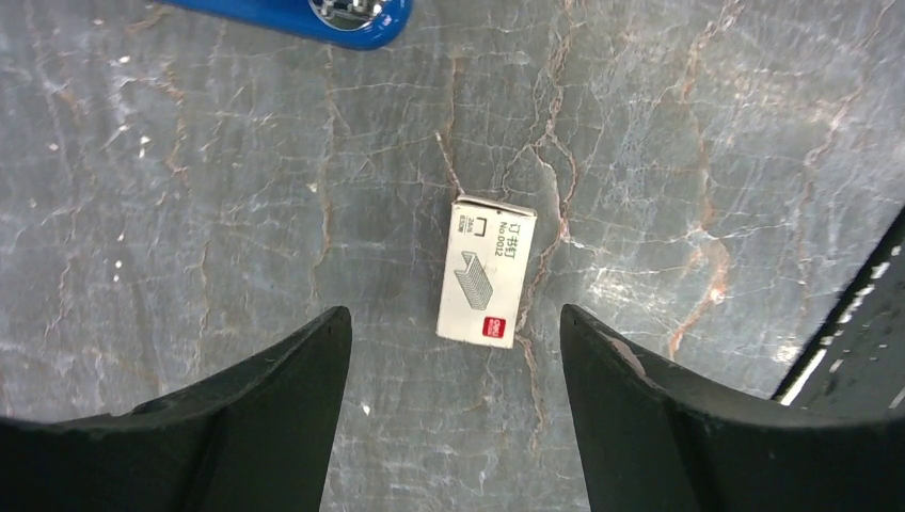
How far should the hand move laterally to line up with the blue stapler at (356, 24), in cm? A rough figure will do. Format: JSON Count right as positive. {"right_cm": -3}
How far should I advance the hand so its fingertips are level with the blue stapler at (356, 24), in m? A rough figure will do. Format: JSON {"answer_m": 0.09}
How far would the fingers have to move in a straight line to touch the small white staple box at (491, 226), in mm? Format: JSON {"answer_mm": 39}
